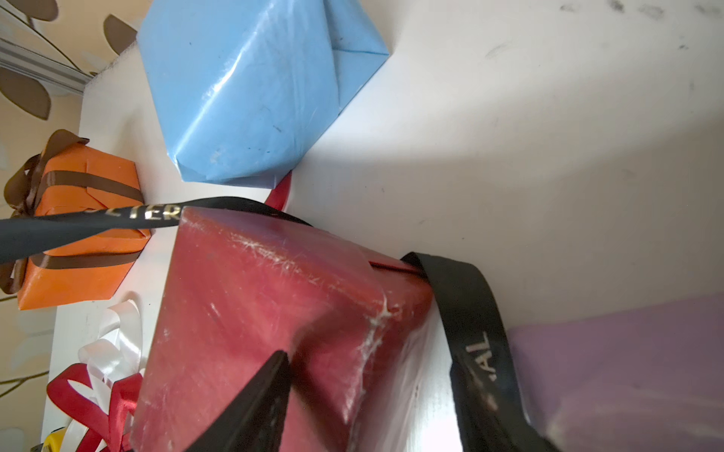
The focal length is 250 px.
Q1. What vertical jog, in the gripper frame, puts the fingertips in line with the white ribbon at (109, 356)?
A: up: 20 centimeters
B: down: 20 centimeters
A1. B

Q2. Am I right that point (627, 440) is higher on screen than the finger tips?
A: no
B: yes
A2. A

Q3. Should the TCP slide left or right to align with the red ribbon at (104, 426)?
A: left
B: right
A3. A

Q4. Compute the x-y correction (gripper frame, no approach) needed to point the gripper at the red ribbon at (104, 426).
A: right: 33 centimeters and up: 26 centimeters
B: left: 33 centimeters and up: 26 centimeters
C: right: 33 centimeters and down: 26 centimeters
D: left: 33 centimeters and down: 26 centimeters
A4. D

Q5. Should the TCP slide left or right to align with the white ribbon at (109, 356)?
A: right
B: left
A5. B

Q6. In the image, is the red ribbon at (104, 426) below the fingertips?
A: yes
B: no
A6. A

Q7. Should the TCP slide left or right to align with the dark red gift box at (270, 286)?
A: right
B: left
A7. B

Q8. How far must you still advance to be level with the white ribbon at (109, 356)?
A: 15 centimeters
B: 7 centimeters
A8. A

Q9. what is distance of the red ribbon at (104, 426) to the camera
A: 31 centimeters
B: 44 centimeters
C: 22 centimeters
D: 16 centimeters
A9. A

